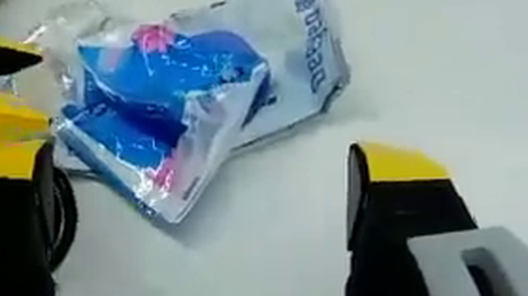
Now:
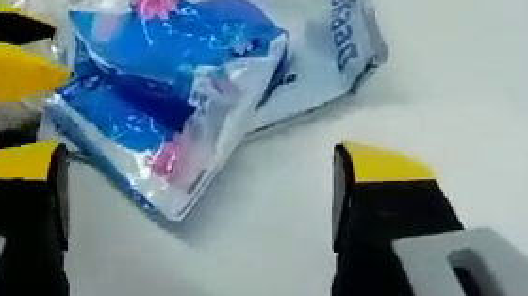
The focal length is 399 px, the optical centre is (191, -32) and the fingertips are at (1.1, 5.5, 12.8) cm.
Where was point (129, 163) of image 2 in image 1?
[133, 177]
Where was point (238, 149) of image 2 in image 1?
[226, 162]
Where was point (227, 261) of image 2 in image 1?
[218, 258]
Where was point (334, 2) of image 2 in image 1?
[309, 33]
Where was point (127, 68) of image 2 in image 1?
[130, 96]
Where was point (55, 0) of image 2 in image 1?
[64, 36]
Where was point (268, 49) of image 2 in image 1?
[251, 76]
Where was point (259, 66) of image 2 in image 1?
[241, 90]
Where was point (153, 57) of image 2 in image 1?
[153, 85]
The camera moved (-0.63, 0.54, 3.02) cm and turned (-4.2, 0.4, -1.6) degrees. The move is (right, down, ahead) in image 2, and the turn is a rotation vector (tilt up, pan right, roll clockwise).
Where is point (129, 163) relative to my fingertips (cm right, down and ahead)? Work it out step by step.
In image 1: (133, 177)
Lens distortion: too large to triangulate
Estimated depth ~ 17.9 cm
Right of the camera ~ -3.1 cm
Down from the camera ~ 9.6 cm
Offset = (right, down, depth) - fingertips = (-3.1, 9.6, 17.9) - (1.1, 5.5, 12.8) = (-4.2, 4.1, 5.1) cm
If I closed now, would that point be between the fingertips? no
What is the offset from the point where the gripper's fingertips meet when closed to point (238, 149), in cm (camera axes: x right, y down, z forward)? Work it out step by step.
In image 1: (226, 162)
Lens distortion: too large to triangulate
Estimated depth ~ 17.8 cm
Right of the camera ~ 2.3 cm
Down from the camera ~ 8.7 cm
Offset = (right, down, depth) - fingertips = (2.3, 8.7, 17.8) - (1.1, 5.5, 12.8) = (1.2, 3.2, 5.0) cm
If I closed now, would that point be between the fingertips? no
